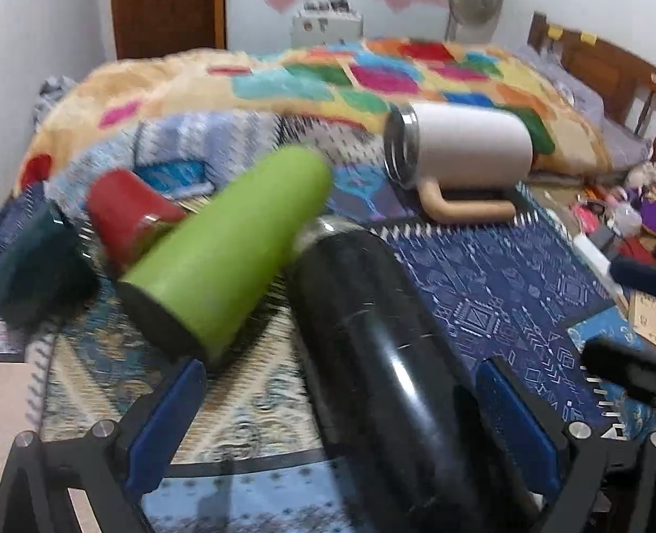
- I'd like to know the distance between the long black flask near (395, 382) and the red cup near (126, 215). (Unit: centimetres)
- I'd say 18.6 centimetres.
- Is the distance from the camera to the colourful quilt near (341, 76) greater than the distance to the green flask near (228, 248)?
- yes
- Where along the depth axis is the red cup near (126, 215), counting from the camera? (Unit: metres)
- I'd say 0.183 metres.
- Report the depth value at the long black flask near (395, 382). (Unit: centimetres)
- Roughly 11.0 centimetres from the viewpoint.
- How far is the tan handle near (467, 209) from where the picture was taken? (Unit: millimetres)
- I'd estimate 261 millimetres.
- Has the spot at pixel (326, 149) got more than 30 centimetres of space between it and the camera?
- yes
